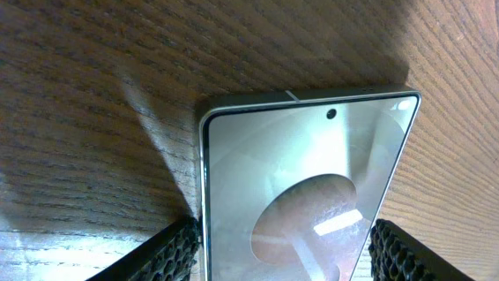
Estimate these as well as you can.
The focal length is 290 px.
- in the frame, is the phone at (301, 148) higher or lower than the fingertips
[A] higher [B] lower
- A
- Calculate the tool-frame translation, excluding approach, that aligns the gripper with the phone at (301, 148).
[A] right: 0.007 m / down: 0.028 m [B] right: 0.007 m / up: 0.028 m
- B
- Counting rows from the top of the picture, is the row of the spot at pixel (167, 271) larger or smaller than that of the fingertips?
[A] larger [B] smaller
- A
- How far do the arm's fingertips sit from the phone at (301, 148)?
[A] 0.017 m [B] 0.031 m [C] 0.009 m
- B
